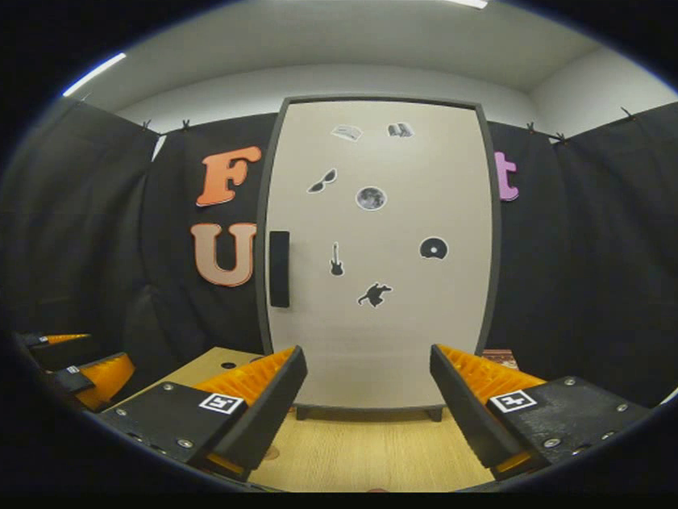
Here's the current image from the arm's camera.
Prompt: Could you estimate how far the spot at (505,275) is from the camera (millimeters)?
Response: 795 millimeters

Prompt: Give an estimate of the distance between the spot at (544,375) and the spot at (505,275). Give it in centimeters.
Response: 60.2 centimeters

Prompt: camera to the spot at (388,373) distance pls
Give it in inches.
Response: 12.9 inches

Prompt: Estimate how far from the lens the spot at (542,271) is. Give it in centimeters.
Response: 76.8 centimeters

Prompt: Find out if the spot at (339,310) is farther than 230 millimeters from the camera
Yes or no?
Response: yes

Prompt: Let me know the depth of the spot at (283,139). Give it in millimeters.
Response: 350 millimeters

